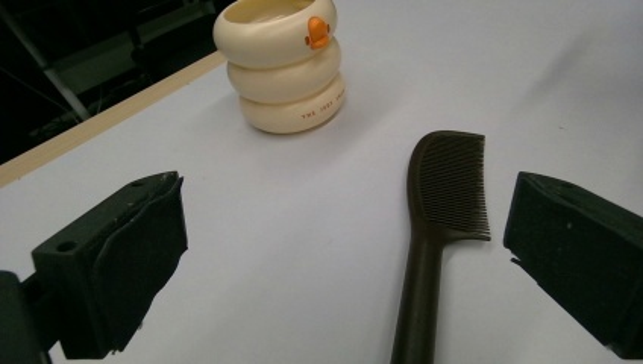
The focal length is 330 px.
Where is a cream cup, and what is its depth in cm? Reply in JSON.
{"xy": [270, 34], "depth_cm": 23.7}
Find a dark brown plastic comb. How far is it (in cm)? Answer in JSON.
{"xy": [445, 187], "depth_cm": 22.1}
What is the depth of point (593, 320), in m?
0.066
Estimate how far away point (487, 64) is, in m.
0.338
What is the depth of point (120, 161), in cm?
31.1
